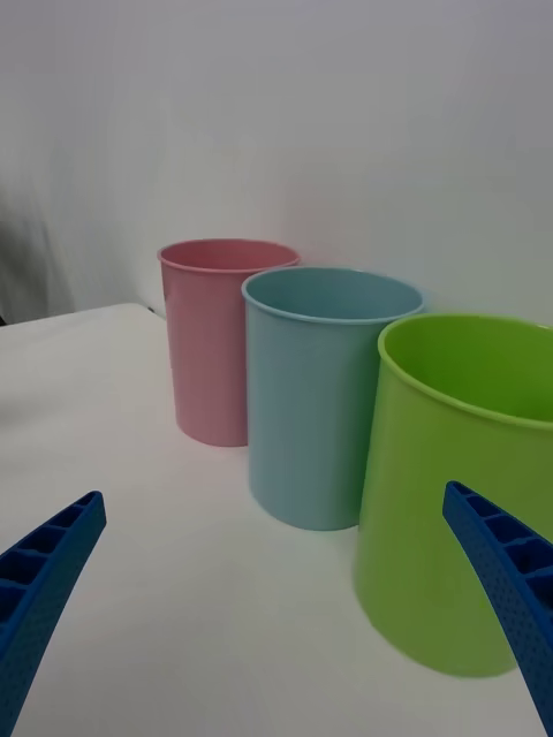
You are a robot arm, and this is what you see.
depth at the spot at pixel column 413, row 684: 32 cm.
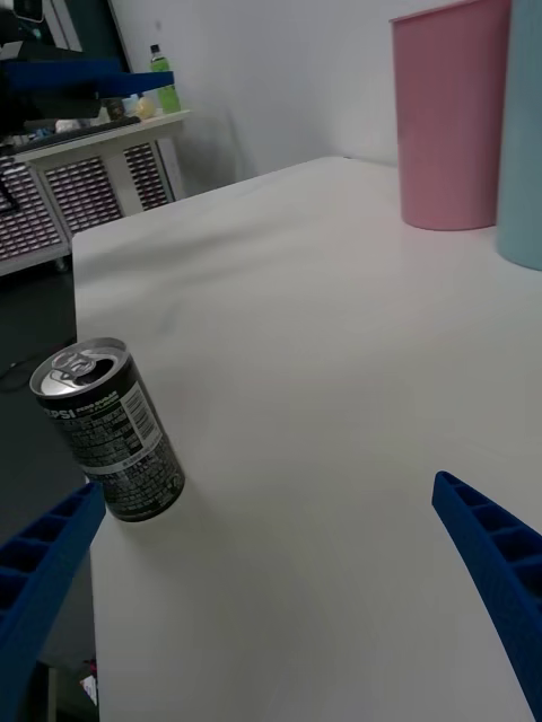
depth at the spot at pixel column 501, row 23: 40 cm.
